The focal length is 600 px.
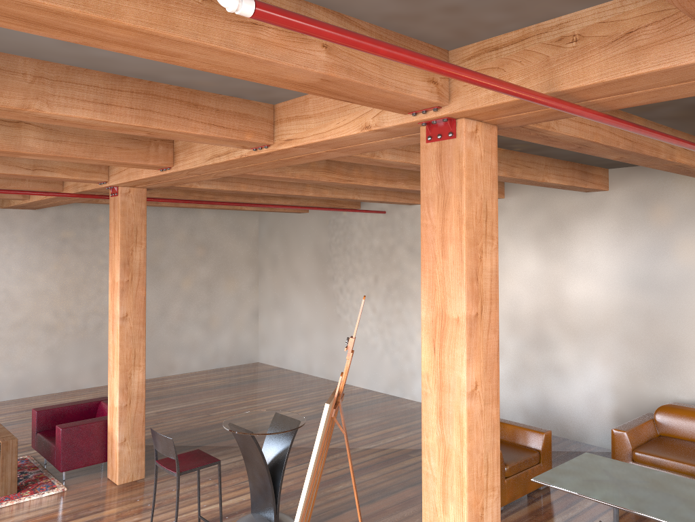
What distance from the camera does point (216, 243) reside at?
12.3m

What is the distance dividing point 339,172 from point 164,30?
4435 mm

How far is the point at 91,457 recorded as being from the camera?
634 cm

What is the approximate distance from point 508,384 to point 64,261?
753 cm

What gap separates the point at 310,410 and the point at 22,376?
190 inches

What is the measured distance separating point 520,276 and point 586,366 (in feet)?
4.64

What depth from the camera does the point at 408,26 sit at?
8.55 ft

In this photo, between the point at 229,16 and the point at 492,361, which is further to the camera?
the point at 492,361

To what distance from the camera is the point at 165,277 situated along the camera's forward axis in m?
11.5

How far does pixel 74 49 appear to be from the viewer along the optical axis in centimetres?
290

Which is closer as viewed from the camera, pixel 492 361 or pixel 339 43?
pixel 339 43

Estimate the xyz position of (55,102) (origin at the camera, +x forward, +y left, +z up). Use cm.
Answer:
(309, 150, 67)

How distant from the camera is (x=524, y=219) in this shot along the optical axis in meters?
8.17

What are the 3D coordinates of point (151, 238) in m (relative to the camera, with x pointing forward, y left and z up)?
(11.34, 3.71, -0.11)

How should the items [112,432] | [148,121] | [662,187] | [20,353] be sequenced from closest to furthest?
1. [148,121]
2. [112,432]
3. [662,187]
4. [20,353]

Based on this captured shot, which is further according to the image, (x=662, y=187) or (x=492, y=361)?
(x=662, y=187)

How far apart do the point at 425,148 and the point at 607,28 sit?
1083 millimetres

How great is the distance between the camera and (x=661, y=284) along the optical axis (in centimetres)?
686

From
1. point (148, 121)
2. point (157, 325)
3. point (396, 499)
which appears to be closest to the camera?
point (148, 121)

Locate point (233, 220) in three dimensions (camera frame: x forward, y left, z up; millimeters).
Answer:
(12538, 2385, 263)

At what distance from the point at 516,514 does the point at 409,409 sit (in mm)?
3645

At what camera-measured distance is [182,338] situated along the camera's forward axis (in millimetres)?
11721

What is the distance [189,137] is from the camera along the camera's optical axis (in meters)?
3.75
